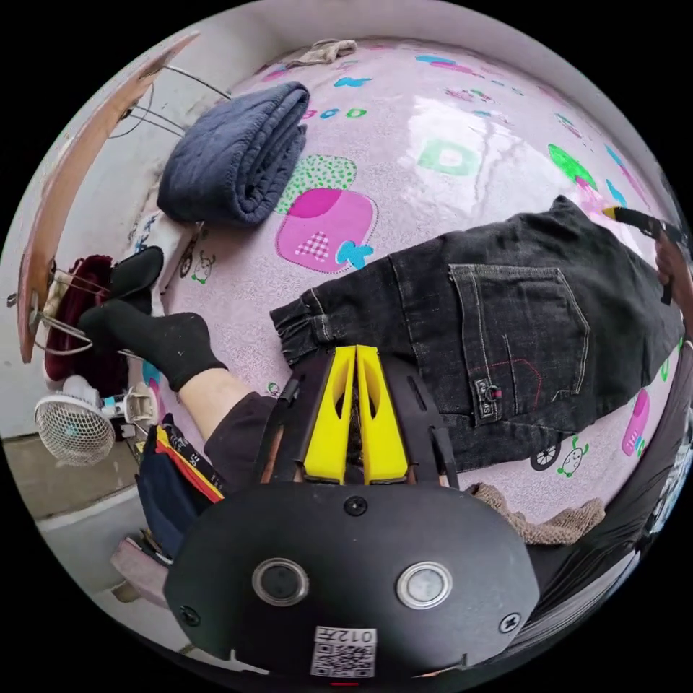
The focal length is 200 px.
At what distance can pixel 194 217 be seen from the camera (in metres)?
0.193

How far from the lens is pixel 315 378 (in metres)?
0.096

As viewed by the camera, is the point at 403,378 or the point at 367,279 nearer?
the point at 403,378

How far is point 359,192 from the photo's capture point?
19.1cm

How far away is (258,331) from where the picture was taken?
22.7cm

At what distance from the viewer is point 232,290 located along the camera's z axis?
237 millimetres

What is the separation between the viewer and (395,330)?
16.1cm

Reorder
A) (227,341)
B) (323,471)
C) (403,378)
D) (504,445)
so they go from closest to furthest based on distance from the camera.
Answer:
(323,471)
(403,378)
(504,445)
(227,341)

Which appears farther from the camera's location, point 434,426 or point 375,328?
point 375,328

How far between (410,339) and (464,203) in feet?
0.545

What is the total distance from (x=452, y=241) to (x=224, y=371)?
26.3cm

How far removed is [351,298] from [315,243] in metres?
0.095

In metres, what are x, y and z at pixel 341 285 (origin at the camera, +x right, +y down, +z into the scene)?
(-0.007, -0.056, 0.167)

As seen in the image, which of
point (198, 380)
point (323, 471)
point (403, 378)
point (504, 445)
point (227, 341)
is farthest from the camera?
point (227, 341)

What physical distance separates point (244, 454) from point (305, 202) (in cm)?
28.0

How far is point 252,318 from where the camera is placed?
22.8 cm

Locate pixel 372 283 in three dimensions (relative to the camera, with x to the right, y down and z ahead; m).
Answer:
(0.019, -0.057, 0.163)

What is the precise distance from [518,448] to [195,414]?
0.323 meters

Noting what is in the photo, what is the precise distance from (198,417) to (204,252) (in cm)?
25.3

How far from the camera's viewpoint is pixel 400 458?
0.211ft

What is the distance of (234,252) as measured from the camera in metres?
0.236

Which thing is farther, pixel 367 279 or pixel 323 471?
pixel 367 279

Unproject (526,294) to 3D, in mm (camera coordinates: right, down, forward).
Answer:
(164, -53, 140)
